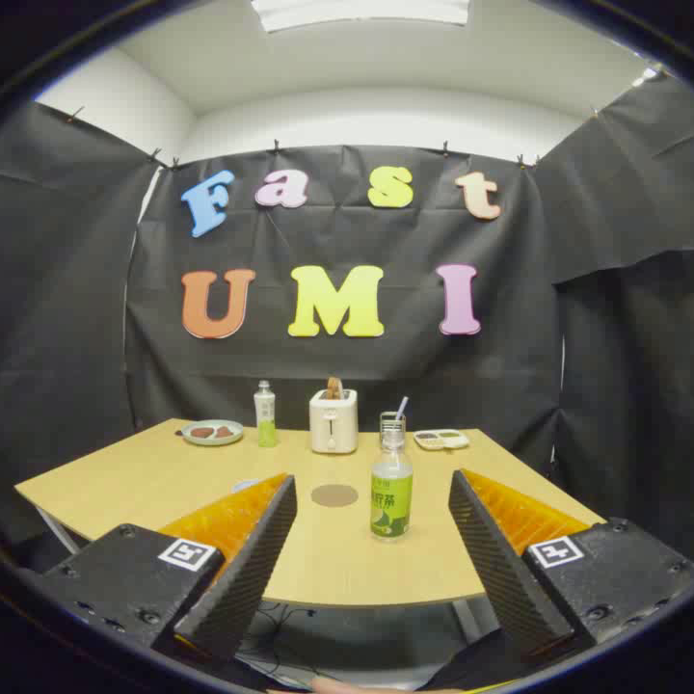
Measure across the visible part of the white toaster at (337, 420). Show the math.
Actual span ≈ 12.7 cm
Opposite edges: (309, 420), (358, 420)
Span in pixels = 358 - 309 = 49 px
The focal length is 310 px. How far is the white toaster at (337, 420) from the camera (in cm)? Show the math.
Depth = focal length × actual span / span in pixels = 310 × 12.7 / 49 = 80.3 cm
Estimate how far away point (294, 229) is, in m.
1.122
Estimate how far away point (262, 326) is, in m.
1.098
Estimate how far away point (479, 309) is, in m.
1.132
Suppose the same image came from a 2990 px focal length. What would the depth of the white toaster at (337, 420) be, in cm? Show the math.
Depth = focal length × actual span / span in pixels = 2990 × 12.7 / 49 = 775.0 cm
